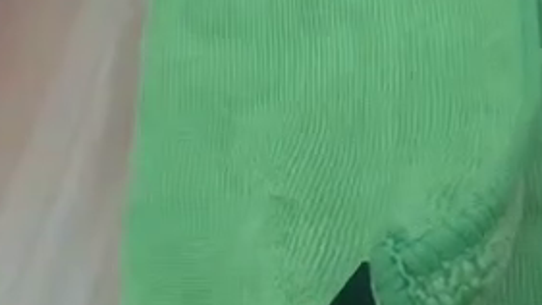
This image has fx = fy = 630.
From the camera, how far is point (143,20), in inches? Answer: 10.2in, roughly.
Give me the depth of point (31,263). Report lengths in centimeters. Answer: Approximately 23.0cm.
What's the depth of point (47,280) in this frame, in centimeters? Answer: Around 22.6cm.
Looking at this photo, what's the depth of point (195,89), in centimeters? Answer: Roughly 23.5cm from the viewpoint.
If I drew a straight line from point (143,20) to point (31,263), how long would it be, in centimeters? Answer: Looks like 10.3cm.
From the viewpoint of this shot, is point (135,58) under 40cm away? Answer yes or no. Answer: Yes.
